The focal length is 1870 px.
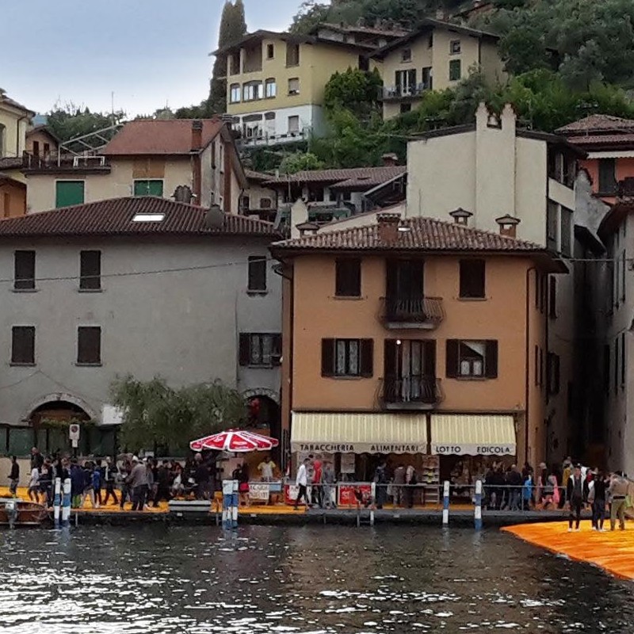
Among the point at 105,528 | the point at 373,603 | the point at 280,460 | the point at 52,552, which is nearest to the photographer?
the point at 373,603

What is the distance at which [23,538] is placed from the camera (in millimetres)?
53062

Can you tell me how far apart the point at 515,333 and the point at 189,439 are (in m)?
13.0

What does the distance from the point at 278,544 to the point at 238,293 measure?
86.6 feet

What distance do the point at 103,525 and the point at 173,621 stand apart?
23.4 metres

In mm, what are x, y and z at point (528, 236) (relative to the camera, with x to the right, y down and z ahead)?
(8515, -3231, 75125)

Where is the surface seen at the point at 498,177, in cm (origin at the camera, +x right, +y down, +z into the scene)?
(729, -563, 7531)

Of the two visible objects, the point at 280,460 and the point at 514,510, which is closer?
the point at 514,510

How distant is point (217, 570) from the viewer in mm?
44094

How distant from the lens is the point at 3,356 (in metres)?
76.4

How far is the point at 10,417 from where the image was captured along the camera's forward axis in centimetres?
7625

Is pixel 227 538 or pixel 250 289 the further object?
pixel 250 289

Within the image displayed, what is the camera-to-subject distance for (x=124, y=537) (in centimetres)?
5312

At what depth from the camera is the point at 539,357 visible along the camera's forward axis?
229ft

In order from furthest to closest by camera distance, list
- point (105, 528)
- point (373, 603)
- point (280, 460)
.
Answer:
1. point (280, 460)
2. point (105, 528)
3. point (373, 603)

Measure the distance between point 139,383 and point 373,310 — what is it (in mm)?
10153

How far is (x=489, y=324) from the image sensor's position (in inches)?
2645

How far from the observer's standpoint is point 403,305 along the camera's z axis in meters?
66.8

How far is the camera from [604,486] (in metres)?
52.8

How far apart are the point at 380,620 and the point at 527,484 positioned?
2531cm

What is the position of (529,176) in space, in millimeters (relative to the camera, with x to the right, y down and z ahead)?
(8568, -5664, 75312)

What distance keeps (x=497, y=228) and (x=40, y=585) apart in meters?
38.0

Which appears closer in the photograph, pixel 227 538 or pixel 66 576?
pixel 66 576
